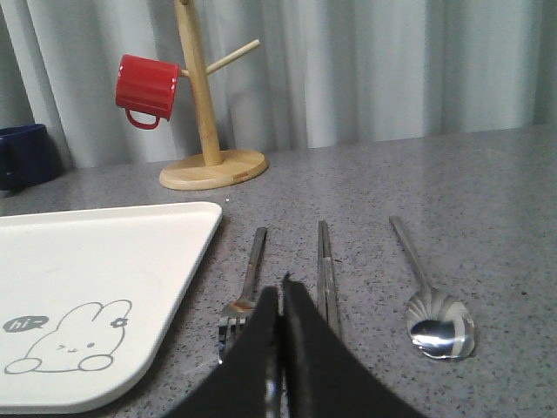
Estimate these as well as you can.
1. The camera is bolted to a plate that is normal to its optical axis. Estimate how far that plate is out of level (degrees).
67
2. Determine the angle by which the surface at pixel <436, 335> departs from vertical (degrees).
87
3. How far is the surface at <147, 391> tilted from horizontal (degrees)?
0
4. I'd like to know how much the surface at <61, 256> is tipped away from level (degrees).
1
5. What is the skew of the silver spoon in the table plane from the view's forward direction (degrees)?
9
